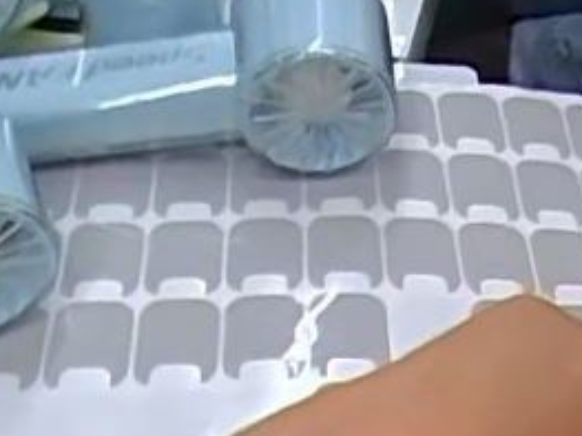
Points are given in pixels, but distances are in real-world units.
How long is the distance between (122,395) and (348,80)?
127mm

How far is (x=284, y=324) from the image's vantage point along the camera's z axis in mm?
396

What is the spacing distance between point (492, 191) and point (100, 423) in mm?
165

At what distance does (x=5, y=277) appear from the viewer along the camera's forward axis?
0.38 m

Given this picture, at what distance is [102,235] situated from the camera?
0.43m

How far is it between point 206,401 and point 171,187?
0.10m

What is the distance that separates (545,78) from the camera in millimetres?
788

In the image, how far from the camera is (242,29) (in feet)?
1.50

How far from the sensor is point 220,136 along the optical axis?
0.44 meters

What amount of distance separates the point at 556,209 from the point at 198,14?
15.8cm

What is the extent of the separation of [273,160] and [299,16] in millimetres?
52

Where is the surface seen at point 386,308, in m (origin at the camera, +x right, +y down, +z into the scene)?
(0.031, 0.029, 0.402)

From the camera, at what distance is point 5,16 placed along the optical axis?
455mm

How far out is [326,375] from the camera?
379mm

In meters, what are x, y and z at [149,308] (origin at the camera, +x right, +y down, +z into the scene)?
(-0.044, 0.028, 0.401)

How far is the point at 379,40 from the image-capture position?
44.5 cm

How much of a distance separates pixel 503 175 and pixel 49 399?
18.0 centimetres

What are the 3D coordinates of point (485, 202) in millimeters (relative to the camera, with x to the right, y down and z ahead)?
(70, -5, 443)
